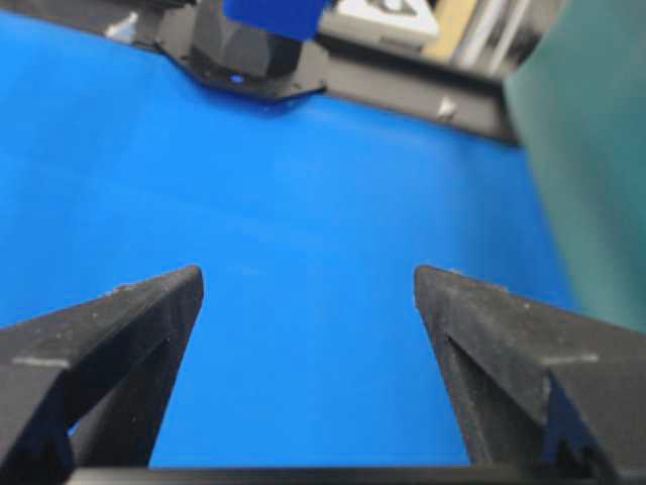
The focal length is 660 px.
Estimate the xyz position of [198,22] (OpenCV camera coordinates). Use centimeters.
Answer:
(-13.1, -24.8, 71.4)

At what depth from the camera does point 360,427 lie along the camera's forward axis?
0.459 m

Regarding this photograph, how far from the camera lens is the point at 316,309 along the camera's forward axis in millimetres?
524

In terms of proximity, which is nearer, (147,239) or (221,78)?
(147,239)

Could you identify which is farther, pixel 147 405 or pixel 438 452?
pixel 438 452

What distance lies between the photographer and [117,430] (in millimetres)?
120

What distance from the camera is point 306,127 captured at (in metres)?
0.707

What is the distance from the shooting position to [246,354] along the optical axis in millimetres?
471

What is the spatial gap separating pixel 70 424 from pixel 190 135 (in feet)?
1.868

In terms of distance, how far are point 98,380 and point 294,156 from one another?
1.891 feet

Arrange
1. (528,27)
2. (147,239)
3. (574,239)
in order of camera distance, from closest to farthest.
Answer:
(147,239), (574,239), (528,27)

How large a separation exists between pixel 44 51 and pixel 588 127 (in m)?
0.576

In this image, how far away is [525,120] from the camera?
2.737 feet

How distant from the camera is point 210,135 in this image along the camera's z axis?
64.6 centimetres

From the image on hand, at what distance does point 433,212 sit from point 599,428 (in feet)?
1.968

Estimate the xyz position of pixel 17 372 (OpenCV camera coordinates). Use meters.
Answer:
(-0.039, 0.016, 0.086)

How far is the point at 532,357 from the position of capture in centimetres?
9.1

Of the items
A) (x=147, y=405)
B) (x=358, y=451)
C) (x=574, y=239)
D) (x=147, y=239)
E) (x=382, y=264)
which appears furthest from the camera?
(x=574, y=239)

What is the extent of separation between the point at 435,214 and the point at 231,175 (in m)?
0.210

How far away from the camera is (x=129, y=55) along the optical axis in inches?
27.75

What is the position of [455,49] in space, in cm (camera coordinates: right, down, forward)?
(54.1, -79.8, 259.2)

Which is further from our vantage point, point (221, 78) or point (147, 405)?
point (221, 78)

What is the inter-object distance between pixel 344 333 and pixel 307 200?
15.6 centimetres
